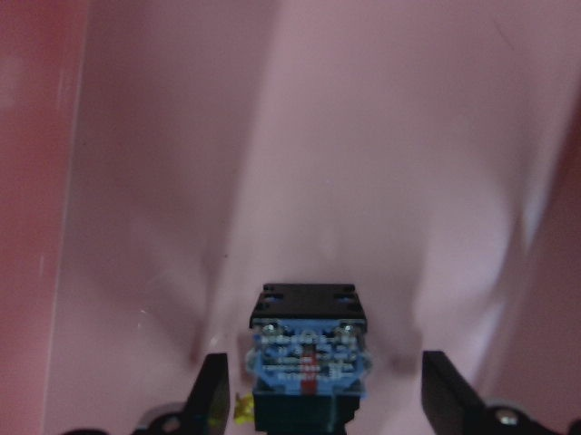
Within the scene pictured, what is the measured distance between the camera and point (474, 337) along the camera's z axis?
15.2 cm

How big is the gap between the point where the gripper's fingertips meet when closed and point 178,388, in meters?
0.06

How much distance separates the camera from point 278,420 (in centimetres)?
12.6

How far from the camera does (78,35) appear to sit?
13.2 cm

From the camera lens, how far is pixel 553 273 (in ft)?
0.48

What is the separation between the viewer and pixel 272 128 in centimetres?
13.8

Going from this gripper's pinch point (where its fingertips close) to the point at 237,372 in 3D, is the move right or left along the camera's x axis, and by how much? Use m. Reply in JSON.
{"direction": "left", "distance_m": 0.033}

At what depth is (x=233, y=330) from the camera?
155 millimetres

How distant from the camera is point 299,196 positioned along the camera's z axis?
143mm

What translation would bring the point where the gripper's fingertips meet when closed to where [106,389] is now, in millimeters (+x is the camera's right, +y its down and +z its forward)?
(-83, 8, 1)

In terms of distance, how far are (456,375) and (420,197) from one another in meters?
0.06

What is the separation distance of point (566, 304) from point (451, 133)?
0.07 meters

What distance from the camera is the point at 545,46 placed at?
129 mm

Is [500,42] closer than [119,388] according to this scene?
Yes

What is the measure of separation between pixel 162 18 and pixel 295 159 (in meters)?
0.06

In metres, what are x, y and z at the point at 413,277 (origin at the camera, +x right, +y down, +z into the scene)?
(0.043, 0.021, 0.148)

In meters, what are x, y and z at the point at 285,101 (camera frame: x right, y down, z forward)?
(-0.002, -0.038, 0.136)

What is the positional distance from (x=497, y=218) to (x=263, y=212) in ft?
0.26

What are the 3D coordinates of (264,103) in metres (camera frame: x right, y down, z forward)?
(-0.009, -0.037, 0.136)

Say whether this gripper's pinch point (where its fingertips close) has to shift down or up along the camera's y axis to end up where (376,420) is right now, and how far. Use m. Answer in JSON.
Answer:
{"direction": "down", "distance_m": 0.020}

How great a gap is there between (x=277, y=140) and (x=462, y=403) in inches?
3.88

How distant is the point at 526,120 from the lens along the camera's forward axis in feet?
0.44

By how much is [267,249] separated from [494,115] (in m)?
0.09

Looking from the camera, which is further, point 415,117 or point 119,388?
point 119,388

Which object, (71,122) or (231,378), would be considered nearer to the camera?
(71,122)
